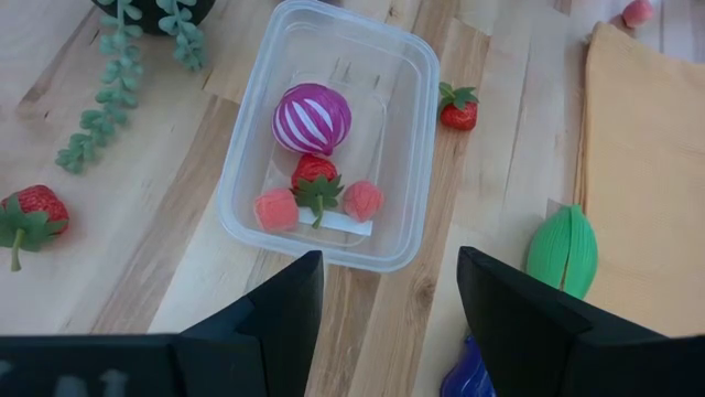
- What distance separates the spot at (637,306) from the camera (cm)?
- Around 30.1cm.
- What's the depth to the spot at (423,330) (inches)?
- Around 10.1in.
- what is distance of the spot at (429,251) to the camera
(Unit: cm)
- Around 27.5cm.
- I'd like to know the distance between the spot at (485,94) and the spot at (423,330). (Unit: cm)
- Around 22.0cm.
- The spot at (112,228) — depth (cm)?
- Around 22.2cm.
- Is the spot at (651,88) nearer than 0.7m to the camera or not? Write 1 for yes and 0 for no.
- 1
